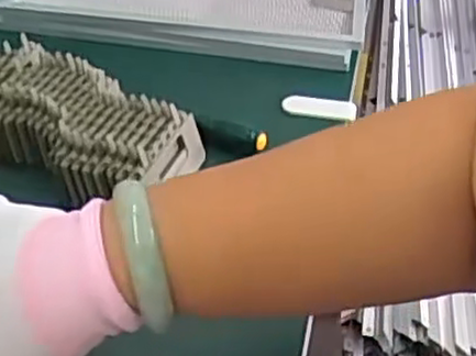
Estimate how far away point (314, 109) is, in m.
0.645
